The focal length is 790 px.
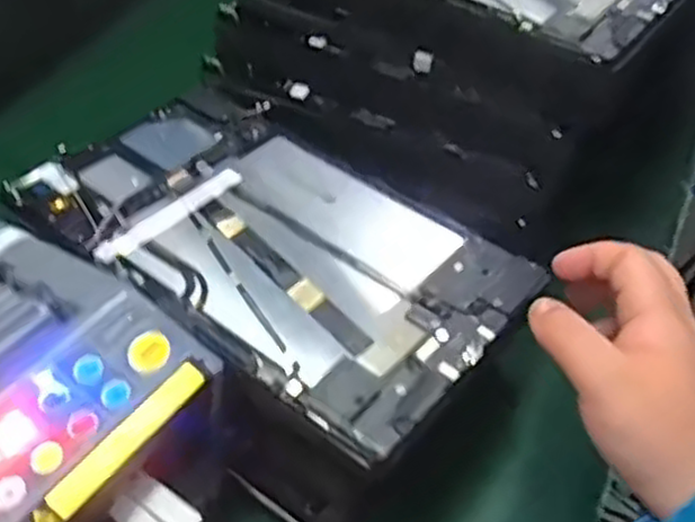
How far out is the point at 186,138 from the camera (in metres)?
0.443

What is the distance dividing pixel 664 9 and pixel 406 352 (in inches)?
10.48

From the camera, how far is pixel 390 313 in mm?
367

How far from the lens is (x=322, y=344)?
348mm

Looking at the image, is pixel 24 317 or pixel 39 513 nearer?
pixel 39 513

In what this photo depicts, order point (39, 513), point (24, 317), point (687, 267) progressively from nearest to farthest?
point (39, 513)
point (24, 317)
point (687, 267)

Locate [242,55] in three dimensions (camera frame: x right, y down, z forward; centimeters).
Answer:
(-7.0, -13.1, 52.5)

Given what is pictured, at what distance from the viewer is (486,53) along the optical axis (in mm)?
450

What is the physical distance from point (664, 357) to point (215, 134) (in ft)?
0.849

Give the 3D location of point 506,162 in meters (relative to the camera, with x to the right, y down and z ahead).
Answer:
(0.091, -0.056, 0.480)

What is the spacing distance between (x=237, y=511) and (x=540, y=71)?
0.279 m

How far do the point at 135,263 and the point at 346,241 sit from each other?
0.105 meters

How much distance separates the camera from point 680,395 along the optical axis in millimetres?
321

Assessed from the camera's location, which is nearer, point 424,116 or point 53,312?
point 53,312

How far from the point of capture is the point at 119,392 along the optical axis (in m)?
0.282

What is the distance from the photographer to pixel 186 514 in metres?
0.286

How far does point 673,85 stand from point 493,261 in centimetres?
35.3

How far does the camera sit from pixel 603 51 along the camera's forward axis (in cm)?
42.8

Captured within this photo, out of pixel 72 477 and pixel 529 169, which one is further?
pixel 529 169

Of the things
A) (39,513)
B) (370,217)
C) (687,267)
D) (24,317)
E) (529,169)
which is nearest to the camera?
(39,513)

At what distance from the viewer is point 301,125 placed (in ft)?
1.711

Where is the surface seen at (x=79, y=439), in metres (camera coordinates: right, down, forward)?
(-0.095, 0.063, 0.268)

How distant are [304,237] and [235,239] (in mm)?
34
